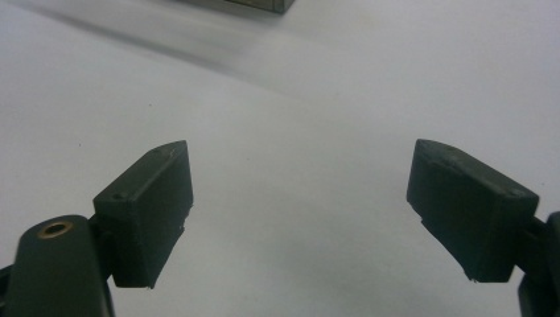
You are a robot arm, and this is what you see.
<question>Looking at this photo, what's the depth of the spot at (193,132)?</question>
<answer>199 mm</answer>
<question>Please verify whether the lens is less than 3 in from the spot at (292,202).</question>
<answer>no</answer>
